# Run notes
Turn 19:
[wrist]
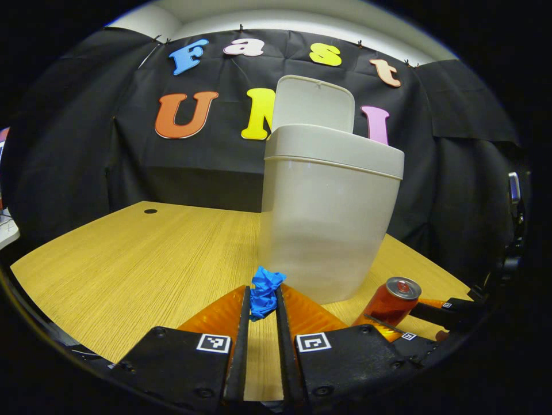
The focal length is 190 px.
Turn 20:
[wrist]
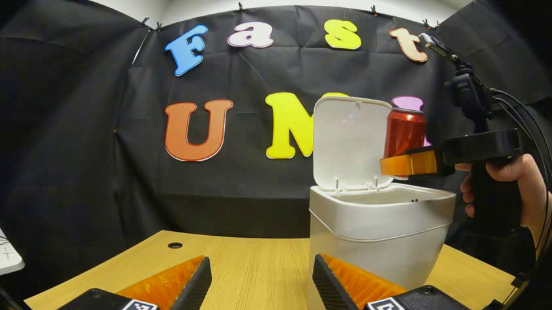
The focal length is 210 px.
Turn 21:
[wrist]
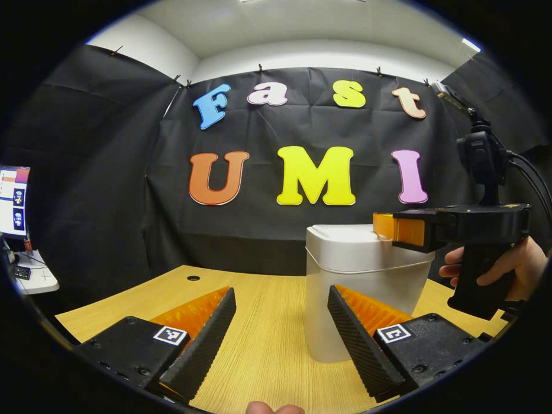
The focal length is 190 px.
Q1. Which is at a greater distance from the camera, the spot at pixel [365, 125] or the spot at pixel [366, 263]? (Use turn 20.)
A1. the spot at pixel [365, 125]

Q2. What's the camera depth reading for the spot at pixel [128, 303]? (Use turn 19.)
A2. 16.5 centimeters

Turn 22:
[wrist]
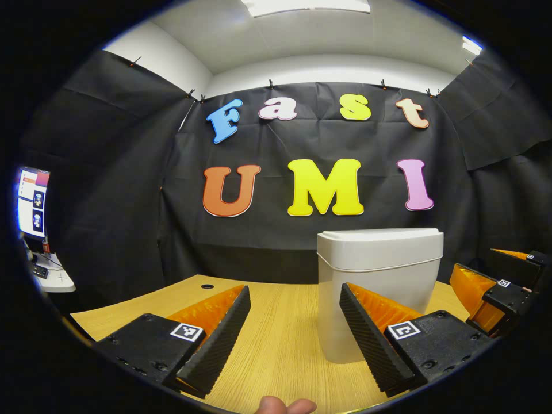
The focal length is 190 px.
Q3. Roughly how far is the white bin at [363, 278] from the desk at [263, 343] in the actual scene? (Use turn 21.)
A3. 27.9 centimeters

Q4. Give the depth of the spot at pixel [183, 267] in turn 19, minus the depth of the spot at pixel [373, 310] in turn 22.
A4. 21.5 centimeters

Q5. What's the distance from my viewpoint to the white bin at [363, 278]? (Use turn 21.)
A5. 18.9 centimeters

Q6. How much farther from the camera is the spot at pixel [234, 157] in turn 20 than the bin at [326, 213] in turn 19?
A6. 54.4 centimeters

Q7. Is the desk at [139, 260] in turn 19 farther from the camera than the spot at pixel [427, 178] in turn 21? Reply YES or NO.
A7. NO

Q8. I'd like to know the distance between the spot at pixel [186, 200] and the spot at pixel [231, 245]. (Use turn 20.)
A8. 26.1 centimeters

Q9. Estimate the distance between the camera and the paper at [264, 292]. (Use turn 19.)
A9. 13.0 centimeters

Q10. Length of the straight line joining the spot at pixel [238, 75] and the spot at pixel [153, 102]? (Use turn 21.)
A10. 52.8 centimeters

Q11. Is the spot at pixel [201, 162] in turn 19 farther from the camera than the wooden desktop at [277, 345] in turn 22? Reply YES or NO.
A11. YES

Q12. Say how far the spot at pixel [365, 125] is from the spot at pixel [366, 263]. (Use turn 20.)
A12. 27.9 centimeters

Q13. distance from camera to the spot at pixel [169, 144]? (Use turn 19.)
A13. 64.0 centimeters

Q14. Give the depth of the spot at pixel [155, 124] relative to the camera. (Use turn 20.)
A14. 75.7 centimeters

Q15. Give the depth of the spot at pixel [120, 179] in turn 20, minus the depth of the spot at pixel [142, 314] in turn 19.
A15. 51.9 centimeters

